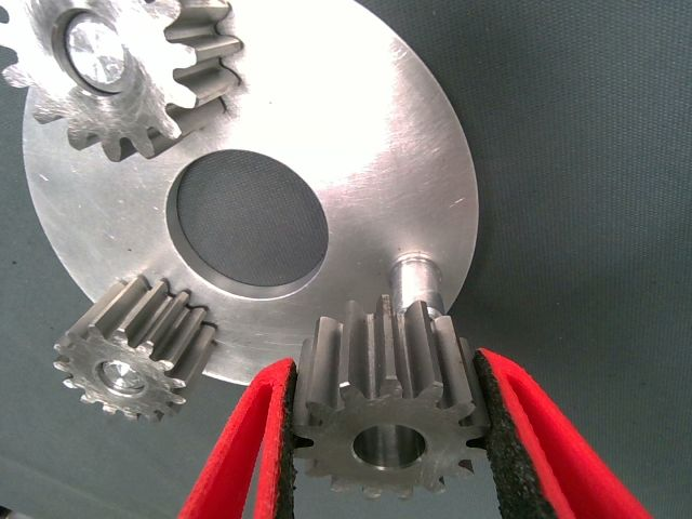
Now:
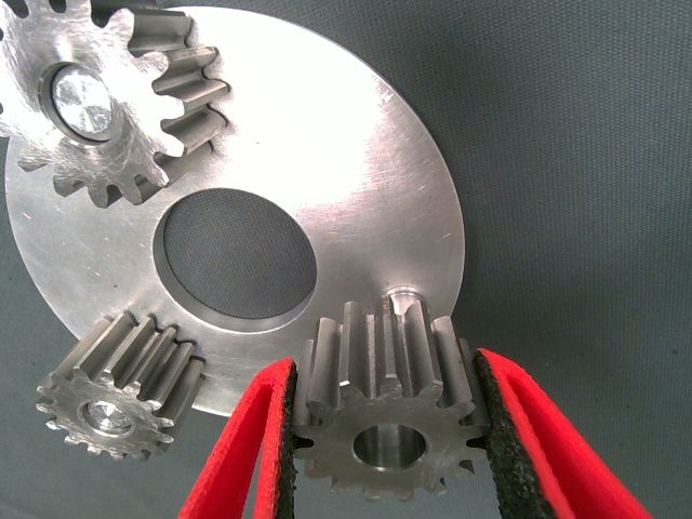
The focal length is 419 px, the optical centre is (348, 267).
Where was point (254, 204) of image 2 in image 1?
[267, 168]
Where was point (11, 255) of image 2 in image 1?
[29, 219]
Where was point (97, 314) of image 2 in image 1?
[112, 278]
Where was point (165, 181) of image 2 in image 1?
[178, 133]
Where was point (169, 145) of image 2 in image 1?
[181, 96]
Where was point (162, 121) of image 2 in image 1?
[175, 70]
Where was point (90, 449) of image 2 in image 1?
[105, 408]
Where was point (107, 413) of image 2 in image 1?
[121, 373]
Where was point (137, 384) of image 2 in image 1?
[150, 344]
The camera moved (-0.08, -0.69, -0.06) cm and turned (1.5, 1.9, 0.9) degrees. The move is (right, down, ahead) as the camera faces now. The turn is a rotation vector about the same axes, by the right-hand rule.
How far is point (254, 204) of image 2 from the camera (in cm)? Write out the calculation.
Same point in image 1: (267, 168)
Lens distortion: small
Without the rotation = (267, 168) rotated by (-1.5, -1.9, -0.9) degrees = (252, 180)
Shift in y = 180 - 204 = -24 px
Pixels from centre = 180 - 267 = -87 px
Depth = (focal length × move down - pixels from centre × move ahead) / shift = (419 × (-0.69) - (-87) × (-0.06)) / (-24) = (-289.11 - 5.22) / (-24) = -294.33 / (-24) = 12.3 cm
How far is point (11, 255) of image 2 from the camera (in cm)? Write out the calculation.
Same point in image 1: (29, 219)
Lens distortion: small
Without the rotation = (29, 219) rotated by (-1.5, -1.9, -0.9) degrees = (7, 234)
Shift in y = 234 - 255 = -21 px
Pixels from centre = 234 - 267 = -33 px
Depth = (focal length × move down - pixels from centre × move ahead) / shift = (419 × (-0.69) - (-33) × (-0.06)) / (-21) = (-289.11 - 1.98) / (-21) = -291.09 / (-21) = 13.9 cm
